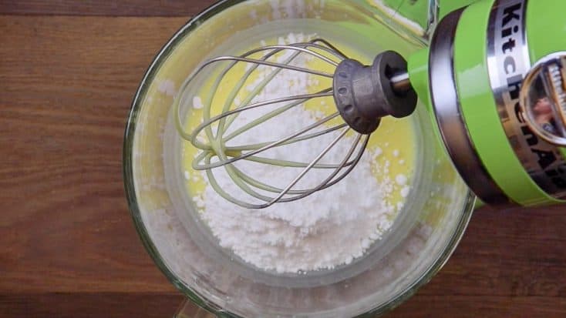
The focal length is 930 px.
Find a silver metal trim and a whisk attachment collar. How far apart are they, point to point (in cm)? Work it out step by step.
Silver metal trim: pixel (455, 118), depth ≈ 54.5 cm
Whisk attachment collar: pixel (373, 91), depth ≈ 57.9 cm
Gap across the image ≈ 4.8 cm
Depth gap = 57.9 - 54.5 = 3.4 cm
Straight-line distance = sqrt(gap across the image^2 + depth gap^2) = sqrt(4.8^2 + 3.4^2) = 5.9 cm
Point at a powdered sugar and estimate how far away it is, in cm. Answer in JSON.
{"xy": [308, 216], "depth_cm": 70.9}
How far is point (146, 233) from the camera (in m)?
0.708
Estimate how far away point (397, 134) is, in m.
0.734
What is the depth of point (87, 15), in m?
0.812
